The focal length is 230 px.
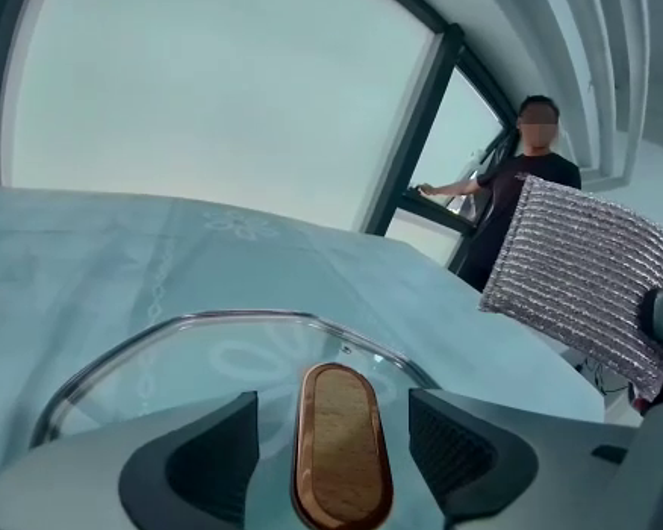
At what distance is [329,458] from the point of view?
6.3cm

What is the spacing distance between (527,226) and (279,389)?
204 mm

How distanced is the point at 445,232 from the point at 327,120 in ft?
3.57

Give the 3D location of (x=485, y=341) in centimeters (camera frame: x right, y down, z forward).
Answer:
(27.0, 13.3, 34.0)

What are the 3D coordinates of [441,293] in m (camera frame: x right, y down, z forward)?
(0.250, 0.063, 0.486)

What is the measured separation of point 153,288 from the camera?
21.0 centimetres

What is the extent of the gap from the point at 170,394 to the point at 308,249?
35.5cm

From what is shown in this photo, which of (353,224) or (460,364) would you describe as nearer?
(460,364)

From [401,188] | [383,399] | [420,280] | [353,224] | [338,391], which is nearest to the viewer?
[338,391]

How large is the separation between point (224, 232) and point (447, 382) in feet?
1.38

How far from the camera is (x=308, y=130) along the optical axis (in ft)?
2.78

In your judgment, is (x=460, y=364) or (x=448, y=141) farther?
(x=448, y=141)

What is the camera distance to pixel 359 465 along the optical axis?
0.06 meters

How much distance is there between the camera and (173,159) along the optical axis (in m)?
0.69

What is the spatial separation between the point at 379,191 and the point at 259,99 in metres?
0.65

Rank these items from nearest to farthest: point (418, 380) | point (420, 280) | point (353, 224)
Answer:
point (418, 380), point (420, 280), point (353, 224)

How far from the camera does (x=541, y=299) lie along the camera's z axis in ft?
0.31

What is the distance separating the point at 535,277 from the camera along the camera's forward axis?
0.10m

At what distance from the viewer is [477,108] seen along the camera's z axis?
1057 mm

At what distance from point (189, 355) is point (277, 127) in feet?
2.87

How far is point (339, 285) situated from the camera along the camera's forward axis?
0.36 meters

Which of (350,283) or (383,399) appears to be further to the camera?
(350,283)

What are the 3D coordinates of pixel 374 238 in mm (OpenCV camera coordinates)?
(140, -87, 735)
